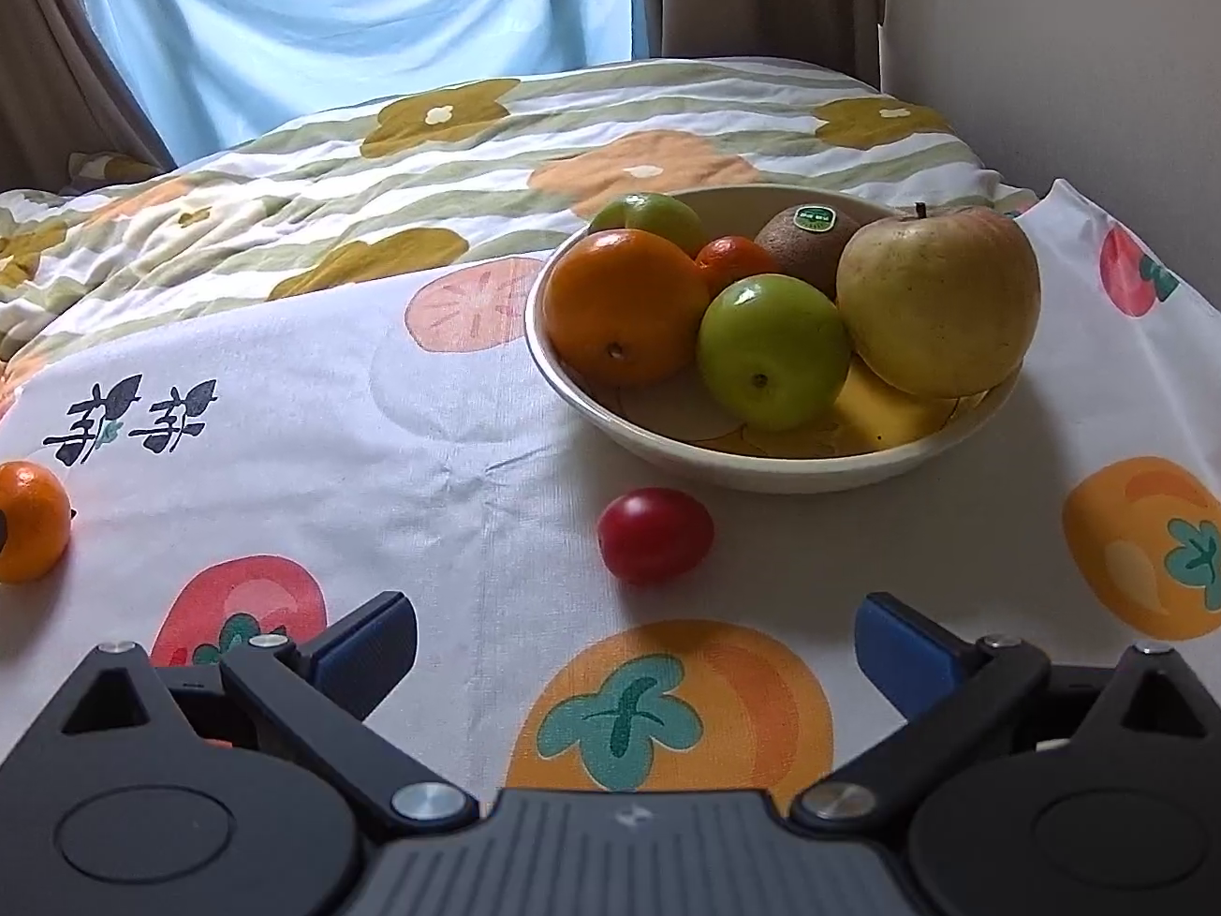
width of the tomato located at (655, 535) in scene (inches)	1.4
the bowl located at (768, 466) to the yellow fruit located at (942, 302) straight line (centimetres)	7.5
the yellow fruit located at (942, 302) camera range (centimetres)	19.7
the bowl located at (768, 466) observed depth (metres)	0.201
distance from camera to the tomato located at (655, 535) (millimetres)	208
